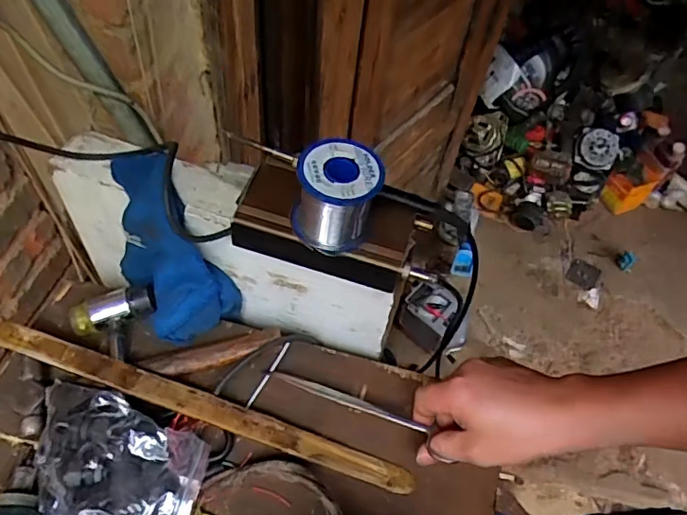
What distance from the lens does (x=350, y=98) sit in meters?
0.701

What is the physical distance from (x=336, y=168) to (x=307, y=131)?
0.385 m

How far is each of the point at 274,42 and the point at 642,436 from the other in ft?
1.793

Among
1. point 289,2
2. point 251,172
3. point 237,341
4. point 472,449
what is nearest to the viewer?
point 472,449

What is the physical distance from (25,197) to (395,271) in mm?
477

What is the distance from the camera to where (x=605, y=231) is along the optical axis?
117.1cm

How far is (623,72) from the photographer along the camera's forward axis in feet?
3.515

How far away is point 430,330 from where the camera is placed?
3.625 ft

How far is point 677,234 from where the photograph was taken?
117.4 centimetres

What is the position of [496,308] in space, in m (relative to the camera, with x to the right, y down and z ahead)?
(0.352, 0.117, 1.212)

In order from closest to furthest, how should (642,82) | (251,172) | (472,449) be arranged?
1. (472,449)
2. (251,172)
3. (642,82)

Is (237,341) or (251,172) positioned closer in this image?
(251,172)

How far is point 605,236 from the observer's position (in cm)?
117.1

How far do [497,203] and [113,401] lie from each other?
3.311ft

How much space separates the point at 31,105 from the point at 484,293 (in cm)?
96.5

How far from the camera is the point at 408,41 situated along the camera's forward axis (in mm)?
667

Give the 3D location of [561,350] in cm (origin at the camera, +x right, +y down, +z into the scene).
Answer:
(49.0, 20.9, 118.2)

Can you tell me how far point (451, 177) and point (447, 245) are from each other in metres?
0.162

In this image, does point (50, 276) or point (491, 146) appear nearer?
point (50, 276)

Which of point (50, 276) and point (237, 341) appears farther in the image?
point (50, 276)

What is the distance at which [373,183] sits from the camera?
14.72 inches

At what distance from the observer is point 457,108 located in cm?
93.9

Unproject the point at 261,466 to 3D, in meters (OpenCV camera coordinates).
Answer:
(-0.068, 0.172, 0.435)
